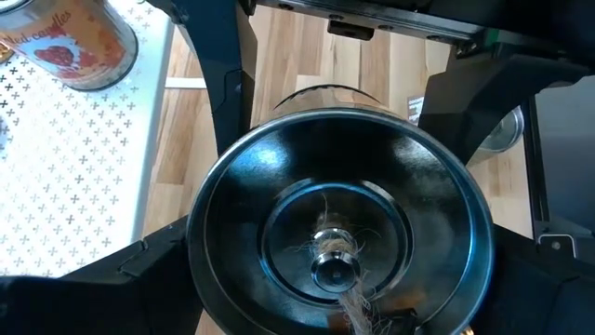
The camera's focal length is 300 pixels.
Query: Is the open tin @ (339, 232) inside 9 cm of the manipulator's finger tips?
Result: Yes
